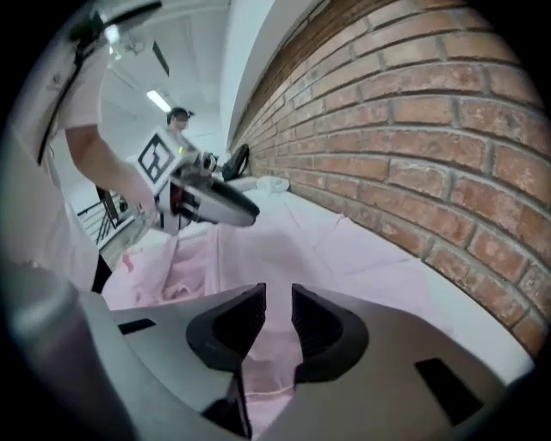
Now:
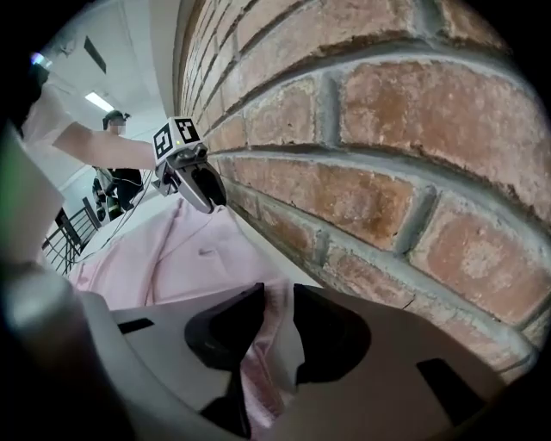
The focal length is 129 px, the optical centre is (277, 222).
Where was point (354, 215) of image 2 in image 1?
[451, 230]
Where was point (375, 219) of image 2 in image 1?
[458, 231]
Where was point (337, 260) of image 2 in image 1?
[436, 254]
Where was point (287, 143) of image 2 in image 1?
[427, 193]
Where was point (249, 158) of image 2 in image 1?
[388, 190]
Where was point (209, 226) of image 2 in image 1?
[341, 229]
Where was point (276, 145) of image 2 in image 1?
[419, 192]
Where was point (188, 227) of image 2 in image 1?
[320, 227]
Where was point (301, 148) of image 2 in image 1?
[434, 198]
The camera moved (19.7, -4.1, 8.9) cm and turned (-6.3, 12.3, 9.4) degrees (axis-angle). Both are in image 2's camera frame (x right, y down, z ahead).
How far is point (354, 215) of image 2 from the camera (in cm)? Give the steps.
In image 1: (451, 230)
Lens distortion: too large to triangulate
Depth by eye ≈ 7.5 cm
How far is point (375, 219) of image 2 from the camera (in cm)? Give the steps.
In image 1: (458, 231)
Lens distortion: too large to triangulate
Depth by eye ≈ 6.4 cm
